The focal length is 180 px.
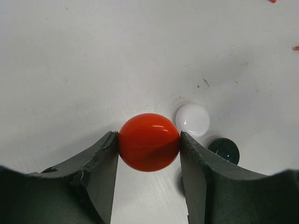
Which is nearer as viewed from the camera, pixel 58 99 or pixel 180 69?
pixel 58 99

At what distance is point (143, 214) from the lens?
0.233 m

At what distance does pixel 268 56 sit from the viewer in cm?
32.6

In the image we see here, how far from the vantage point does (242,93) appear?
0.300m

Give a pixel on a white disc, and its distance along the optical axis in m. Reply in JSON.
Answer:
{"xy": [192, 119], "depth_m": 0.250}

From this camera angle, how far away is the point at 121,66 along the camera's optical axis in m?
0.249

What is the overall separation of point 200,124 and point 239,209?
0.202 m

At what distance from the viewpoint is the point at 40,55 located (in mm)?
223

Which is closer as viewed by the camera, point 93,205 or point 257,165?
point 93,205

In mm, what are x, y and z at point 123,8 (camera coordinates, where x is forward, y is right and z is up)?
(261, -37, 152)

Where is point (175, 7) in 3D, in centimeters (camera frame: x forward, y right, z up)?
(28.5, 4.0, 16.7)

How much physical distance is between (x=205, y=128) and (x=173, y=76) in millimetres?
87

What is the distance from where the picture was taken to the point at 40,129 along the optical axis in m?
0.213

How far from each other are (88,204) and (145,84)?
19.5cm

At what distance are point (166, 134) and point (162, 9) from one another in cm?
23.0

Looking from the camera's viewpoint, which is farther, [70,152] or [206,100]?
[206,100]

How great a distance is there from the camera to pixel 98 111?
0.233 metres

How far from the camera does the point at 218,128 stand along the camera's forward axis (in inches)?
10.97

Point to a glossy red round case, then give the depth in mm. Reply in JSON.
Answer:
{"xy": [149, 151], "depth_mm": 130}
